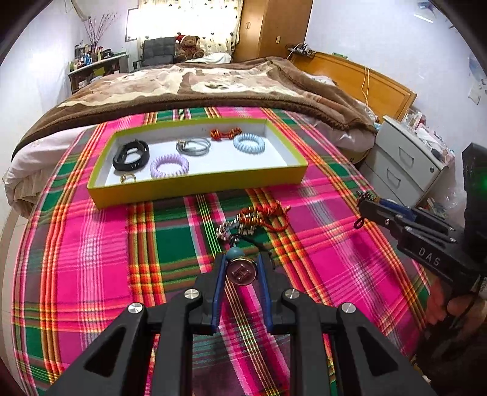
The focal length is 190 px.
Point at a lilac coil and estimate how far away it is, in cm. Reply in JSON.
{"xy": [169, 166], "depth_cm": 24.2}
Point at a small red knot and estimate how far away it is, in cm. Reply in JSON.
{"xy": [225, 133], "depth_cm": 31.6}
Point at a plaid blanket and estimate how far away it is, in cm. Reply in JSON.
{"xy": [91, 244], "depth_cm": 15.1}
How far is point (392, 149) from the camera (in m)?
0.66
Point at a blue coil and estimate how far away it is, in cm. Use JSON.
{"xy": [249, 143], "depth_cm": 30.9}
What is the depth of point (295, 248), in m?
0.19
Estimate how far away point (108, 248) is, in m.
0.15
